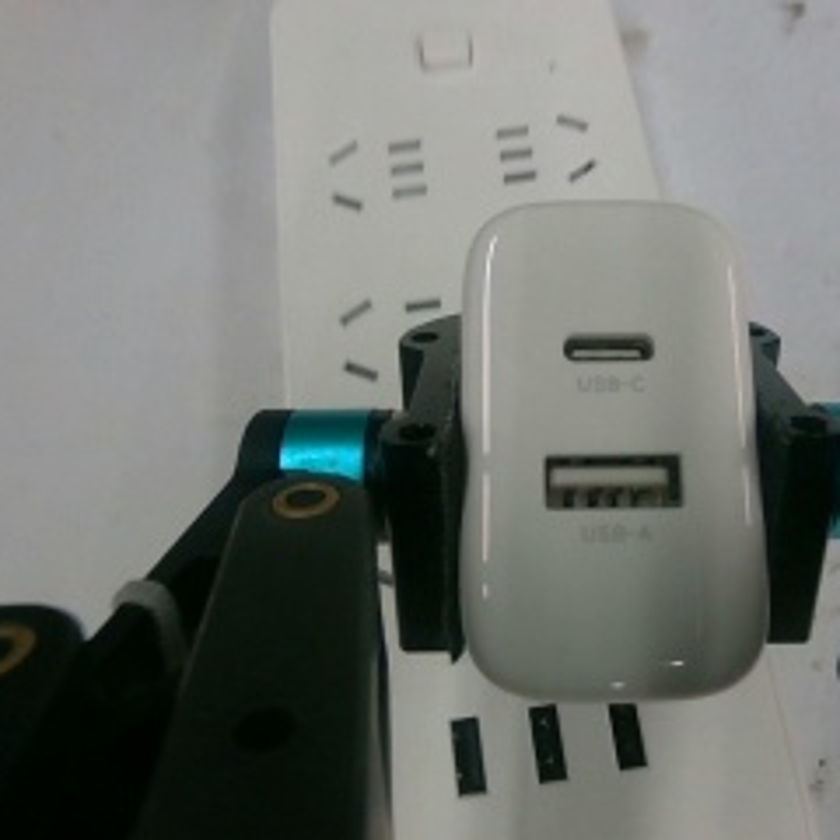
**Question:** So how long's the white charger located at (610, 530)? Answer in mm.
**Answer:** Physically, the white charger located at (610, 530) is about 60 mm in length.

